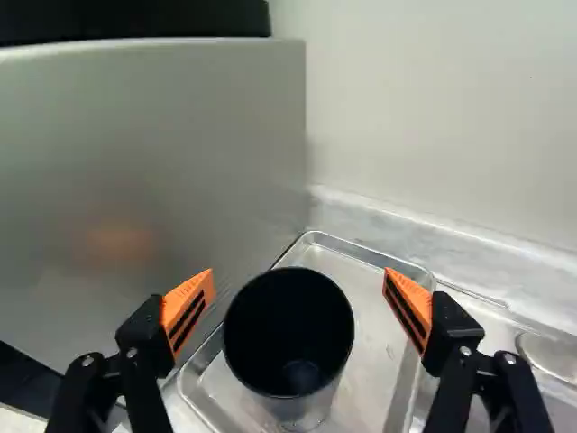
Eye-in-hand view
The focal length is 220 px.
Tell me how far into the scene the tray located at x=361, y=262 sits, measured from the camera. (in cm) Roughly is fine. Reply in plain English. From where the picture was taken, the tray located at x=361, y=262 is about 40 centimetres away.
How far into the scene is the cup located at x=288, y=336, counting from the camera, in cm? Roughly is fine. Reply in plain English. The estimated depth of the cup located at x=288, y=336 from the camera is 23 centimetres.
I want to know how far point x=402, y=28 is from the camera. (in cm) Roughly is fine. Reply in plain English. In this image, the depth of point x=402, y=28 is roughly 25 centimetres.
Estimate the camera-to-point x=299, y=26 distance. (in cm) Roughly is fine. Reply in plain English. The range from the camera to point x=299, y=26 is 31 centimetres.
